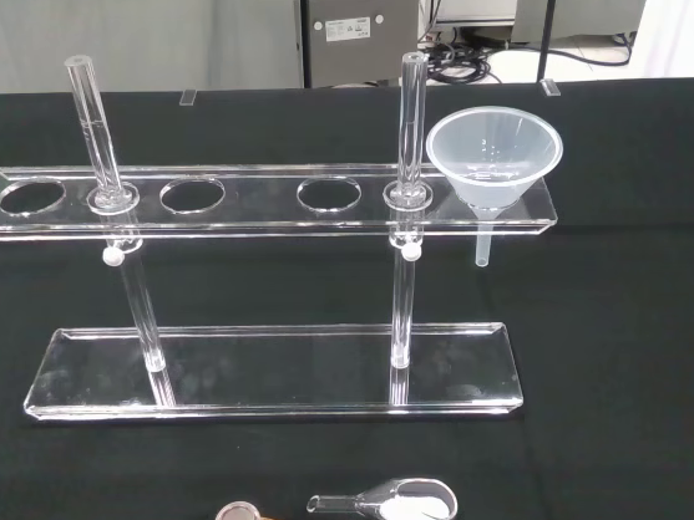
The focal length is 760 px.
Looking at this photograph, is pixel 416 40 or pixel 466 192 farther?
pixel 416 40

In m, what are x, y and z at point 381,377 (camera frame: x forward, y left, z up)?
(0.644, -0.030, -0.100)

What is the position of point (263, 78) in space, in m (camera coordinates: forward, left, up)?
(2.032, 0.222, 0.483)

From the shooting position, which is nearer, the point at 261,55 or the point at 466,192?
the point at 466,192

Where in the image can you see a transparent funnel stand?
(257, 203)

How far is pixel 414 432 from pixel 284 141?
462 mm

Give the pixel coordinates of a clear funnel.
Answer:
(491, 159)

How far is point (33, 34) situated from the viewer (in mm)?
1876

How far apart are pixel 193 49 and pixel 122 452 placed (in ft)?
5.04

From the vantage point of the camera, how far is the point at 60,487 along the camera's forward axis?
1.862 ft

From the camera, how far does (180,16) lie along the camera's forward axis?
1892mm

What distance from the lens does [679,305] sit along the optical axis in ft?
2.35

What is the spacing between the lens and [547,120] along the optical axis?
986mm

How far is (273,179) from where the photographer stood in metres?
0.55

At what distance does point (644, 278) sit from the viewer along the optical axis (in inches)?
29.37

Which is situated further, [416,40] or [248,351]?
[416,40]

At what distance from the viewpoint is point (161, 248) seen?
30.64 inches

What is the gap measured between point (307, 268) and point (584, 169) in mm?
365

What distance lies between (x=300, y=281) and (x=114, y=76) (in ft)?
4.68

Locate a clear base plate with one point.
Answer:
(273, 370)
